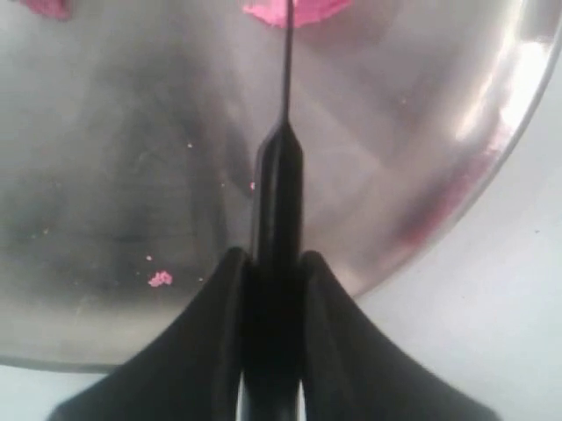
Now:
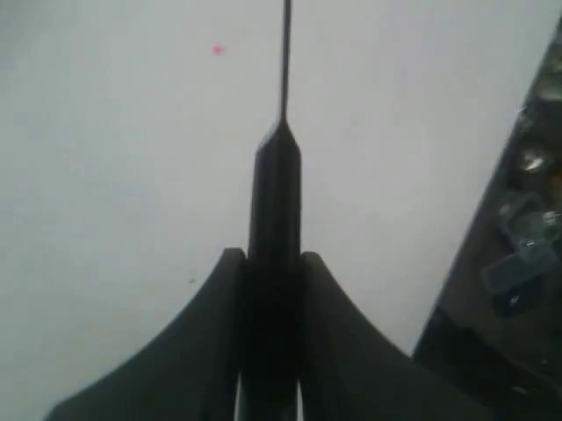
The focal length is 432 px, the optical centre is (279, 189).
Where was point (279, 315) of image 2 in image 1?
moved
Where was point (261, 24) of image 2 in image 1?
out of view
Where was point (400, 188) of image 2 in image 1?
out of view
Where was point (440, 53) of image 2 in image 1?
out of view
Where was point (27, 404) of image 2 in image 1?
out of view
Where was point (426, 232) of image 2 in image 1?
out of view
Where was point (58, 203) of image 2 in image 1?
out of view
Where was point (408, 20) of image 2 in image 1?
out of view
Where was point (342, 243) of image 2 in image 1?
out of view
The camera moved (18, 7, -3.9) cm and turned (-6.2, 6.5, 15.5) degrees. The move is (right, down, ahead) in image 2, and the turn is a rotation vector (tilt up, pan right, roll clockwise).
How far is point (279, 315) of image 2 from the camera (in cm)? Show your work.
Same point in image 1: it moved, so can't triangulate
Depth ≈ 10.2 cm
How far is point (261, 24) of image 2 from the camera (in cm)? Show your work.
Same point in image 1: out of view, so can't triangulate
Depth ≈ 25.1 cm
